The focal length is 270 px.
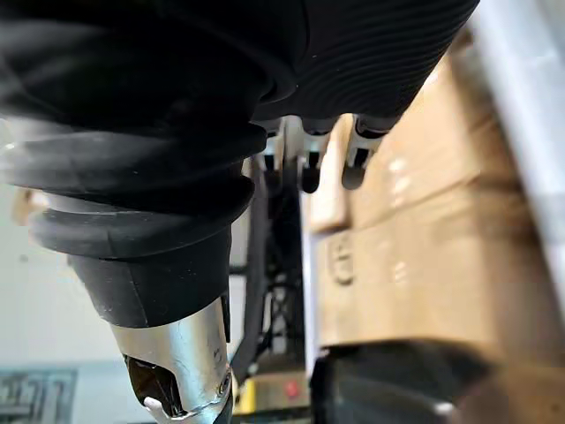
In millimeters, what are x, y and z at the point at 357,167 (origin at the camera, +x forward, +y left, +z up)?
(155, -47, 32)

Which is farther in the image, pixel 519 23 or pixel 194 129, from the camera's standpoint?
pixel 519 23

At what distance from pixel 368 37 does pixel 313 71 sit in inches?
0.56

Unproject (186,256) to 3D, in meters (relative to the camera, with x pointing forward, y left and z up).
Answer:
(0.074, 0.024, -0.009)

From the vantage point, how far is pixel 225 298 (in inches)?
3.97

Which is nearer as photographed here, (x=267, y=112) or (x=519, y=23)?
(x=267, y=112)

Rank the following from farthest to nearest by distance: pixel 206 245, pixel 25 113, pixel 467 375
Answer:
pixel 467 375 → pixel 206 245 → pixel 25 113

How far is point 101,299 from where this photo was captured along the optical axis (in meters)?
0.074

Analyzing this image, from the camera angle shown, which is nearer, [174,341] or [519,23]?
[174,341]

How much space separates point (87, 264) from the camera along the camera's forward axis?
6.6 centimetres

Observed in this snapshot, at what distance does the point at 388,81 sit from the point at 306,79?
0.025 metres

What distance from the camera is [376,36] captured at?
0.197ft

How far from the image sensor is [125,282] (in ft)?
0.230

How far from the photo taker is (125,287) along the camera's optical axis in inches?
2.80

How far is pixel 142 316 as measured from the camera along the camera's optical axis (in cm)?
7.8

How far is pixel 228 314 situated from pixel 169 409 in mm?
37

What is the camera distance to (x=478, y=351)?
0.146m

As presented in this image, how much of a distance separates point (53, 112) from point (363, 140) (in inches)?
4.62

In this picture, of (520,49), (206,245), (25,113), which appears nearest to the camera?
(25,113)

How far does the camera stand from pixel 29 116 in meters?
0.047

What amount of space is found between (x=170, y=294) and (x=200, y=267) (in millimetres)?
11

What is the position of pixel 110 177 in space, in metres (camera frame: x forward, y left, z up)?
(0.051, 0.032, 0.009)

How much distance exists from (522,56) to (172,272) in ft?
0.968
